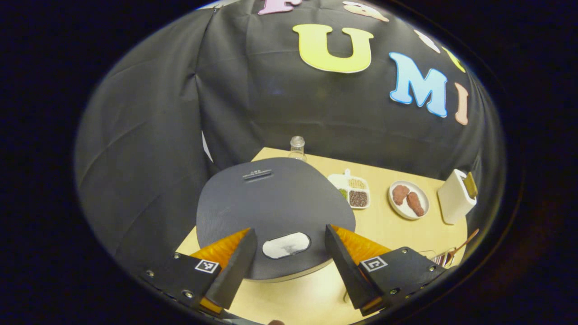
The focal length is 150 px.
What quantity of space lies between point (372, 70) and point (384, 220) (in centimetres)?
64.7

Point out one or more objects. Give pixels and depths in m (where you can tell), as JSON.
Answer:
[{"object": "white toaster", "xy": [456, 197]}, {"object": "pale oval button", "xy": [286, 245], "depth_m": 0.155}, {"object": "small clear bottle", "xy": [297, 147]}, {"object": "rice cooker", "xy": [276, 212], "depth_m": 0.199}]

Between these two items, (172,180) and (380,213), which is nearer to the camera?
(380,213)

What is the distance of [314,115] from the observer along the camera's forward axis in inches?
23.23

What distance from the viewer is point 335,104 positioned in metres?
0.534

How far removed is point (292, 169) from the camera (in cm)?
27.6

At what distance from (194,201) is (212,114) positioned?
1.918 feet

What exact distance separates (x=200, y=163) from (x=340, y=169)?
0.754 meters

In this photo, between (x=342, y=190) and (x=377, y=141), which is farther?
(x=377, y=141)

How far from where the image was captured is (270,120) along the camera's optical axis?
2.157 feet

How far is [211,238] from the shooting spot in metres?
0.156

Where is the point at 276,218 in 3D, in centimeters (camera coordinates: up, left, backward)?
(-8.3, 2.0, -19.0)

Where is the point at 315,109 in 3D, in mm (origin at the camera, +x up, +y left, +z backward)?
(280, -107, -572)

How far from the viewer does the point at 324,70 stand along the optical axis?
0.447 metres

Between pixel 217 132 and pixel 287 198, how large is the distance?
728mm

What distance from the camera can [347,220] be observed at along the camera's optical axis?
18.2cm

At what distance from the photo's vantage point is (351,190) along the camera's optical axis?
481mm

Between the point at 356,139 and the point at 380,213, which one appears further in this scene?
the point at 356,139
